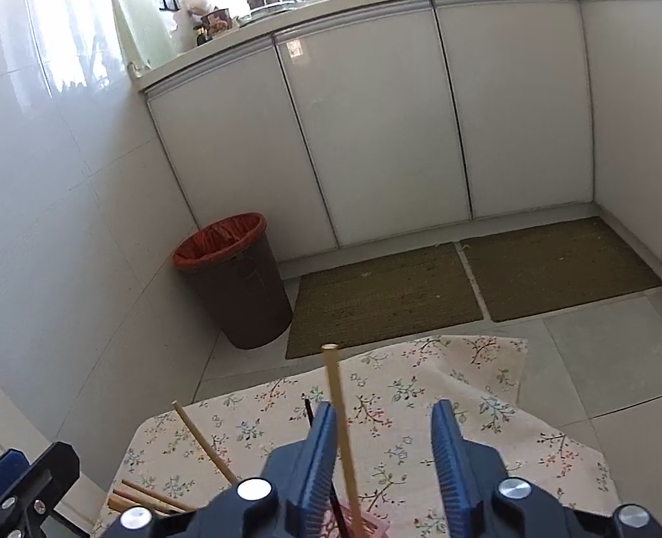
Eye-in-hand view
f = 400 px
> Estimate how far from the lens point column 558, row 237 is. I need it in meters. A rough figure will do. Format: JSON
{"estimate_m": 1.06}
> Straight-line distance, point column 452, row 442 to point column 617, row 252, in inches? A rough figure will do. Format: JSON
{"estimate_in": 45}
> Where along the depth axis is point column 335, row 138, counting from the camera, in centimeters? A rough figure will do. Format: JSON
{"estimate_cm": 103}
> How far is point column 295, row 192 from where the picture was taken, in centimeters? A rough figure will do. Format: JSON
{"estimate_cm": 112}
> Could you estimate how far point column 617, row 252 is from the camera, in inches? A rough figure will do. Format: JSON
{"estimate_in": 36}
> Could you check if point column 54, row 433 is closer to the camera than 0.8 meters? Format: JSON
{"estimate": true}
